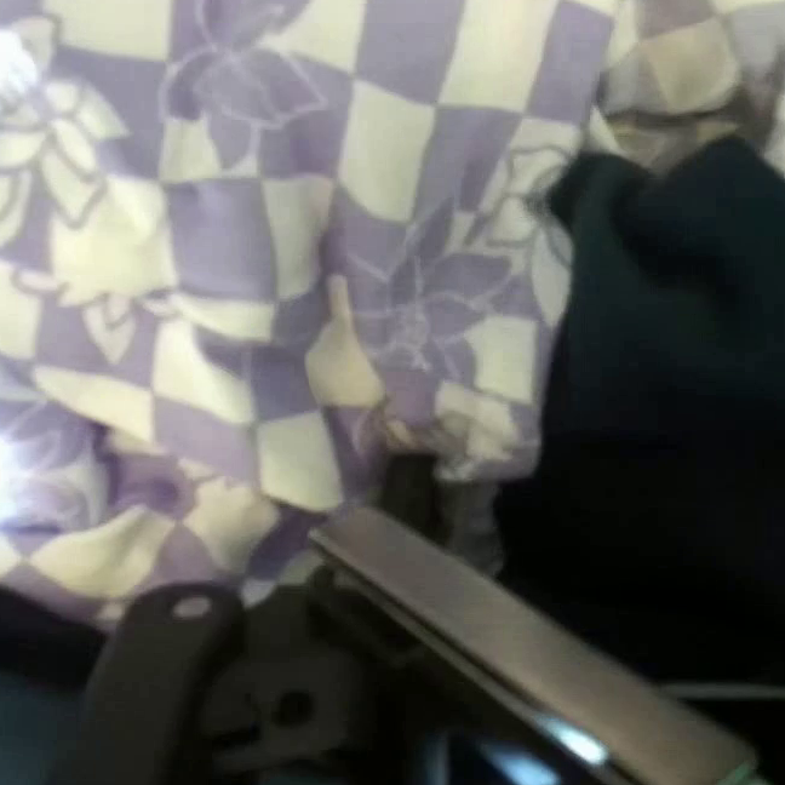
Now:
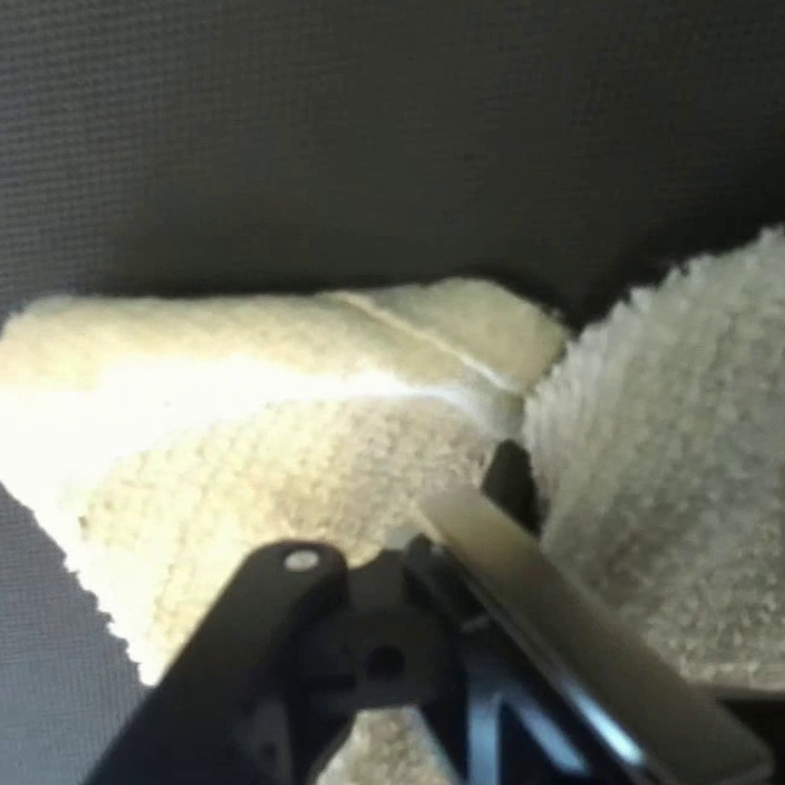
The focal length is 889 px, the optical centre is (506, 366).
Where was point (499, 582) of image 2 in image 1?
on the gripper
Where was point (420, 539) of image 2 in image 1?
on the gripper
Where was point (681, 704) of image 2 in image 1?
on the gripper
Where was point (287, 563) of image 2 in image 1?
on the gripper
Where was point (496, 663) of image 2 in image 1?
on the gripper
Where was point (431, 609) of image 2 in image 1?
on the gripper
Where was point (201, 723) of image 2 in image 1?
on the gripper
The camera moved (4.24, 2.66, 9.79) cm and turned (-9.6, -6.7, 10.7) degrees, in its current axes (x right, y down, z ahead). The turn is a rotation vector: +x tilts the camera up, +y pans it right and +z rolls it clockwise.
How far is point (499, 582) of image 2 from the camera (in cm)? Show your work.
In image 1: it moves with the camera, so can't triangulate
Depth ≈ 10.3 cm
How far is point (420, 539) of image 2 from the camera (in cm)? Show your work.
In image 1: it moves with the camera, so can't triangulate
Depth ≈ 12.0 cm
